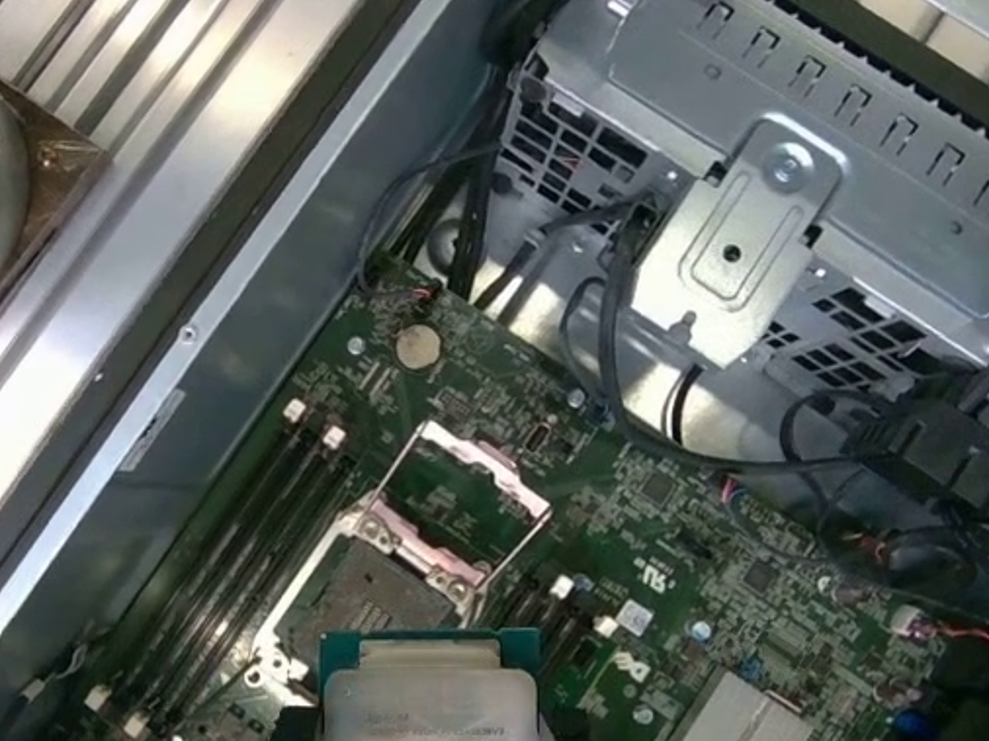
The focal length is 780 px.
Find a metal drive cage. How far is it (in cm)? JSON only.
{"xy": [765, 217], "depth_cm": 26.7}
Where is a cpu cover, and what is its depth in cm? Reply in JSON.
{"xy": [470, 495], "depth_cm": 34.3}
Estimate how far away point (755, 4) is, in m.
0.272
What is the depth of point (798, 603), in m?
0.337
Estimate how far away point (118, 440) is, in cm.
19.8
